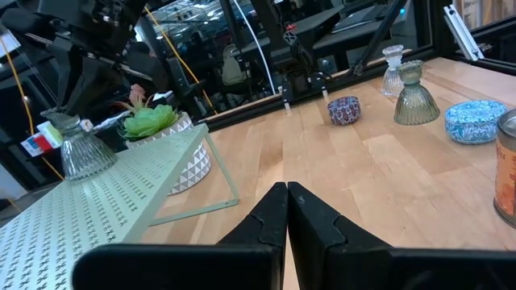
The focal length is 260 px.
Which direction must the purple holder near (343, 107) be moved, horizontally, to be centred in the photograph? Left.
is the purple holder near (343, 107) too wide for a gripper opening of 2.7 cm? Yes.
In this wrist-camera shot, is the purple holder near (343, 107) to the right or the left of the white patterned pot near (197, 168)? Right.
If the robot picked up the white patterned pot near (197, 168), which way would it have to carry it in the image to reach the purple holder near (343, 107), down or up? Up.
